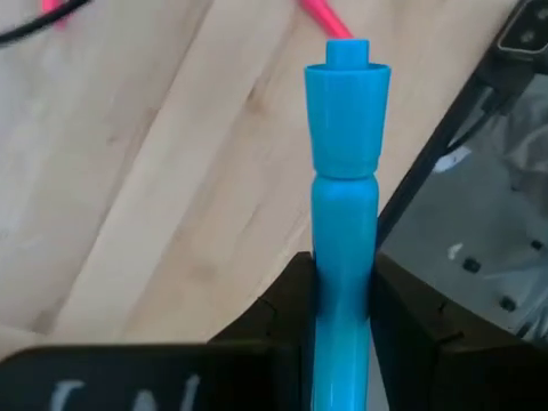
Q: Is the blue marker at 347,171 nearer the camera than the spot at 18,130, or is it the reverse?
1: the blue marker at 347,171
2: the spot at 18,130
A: 1
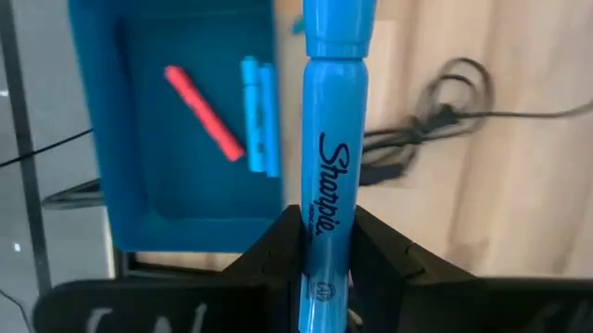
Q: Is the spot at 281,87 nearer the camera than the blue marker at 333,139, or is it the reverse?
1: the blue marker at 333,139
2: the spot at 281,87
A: 1
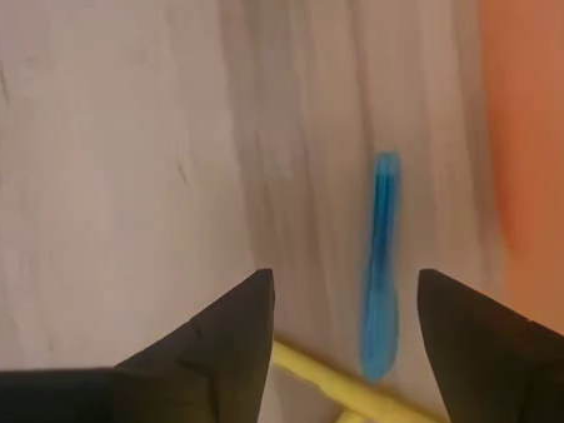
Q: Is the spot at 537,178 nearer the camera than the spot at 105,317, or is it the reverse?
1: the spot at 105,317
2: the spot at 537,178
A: 2
